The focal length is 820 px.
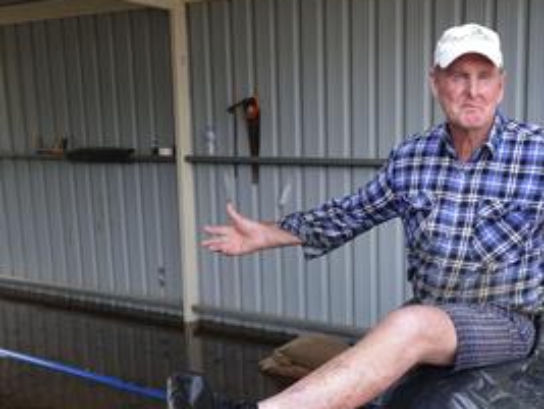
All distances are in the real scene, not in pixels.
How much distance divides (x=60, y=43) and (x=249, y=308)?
10.0ft

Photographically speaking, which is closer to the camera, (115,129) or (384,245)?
(384,245)

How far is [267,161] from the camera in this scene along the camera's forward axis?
6.21 metres

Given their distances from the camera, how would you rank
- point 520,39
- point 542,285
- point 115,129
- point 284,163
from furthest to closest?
point 115,129, point 284,163, point 520,39, point 542,285

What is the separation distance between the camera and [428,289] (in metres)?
2.72

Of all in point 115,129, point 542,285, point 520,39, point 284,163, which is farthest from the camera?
point 115,129

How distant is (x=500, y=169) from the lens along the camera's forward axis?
8.62ft

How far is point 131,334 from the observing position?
258 inches

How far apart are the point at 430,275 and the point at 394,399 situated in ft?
1.81

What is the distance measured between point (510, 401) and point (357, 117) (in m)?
3.77

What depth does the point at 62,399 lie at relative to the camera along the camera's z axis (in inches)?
187

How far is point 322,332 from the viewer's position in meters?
6.02

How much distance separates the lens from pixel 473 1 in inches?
205

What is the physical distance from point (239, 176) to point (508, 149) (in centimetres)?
395

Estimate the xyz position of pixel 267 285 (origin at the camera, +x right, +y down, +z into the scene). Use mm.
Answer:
(-26, 637, 6399)

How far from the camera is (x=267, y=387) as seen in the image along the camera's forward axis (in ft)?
16.2

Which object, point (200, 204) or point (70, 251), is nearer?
point (200, 204)

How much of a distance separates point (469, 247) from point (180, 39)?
4411mm

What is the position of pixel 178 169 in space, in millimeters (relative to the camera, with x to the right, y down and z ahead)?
(-714, -252, 6719)

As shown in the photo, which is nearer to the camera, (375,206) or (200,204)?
(375,206)

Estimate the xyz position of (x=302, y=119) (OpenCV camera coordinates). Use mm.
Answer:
(237, -609, 6108)

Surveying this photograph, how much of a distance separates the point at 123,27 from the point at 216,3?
45.3 inches

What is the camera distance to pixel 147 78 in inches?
282
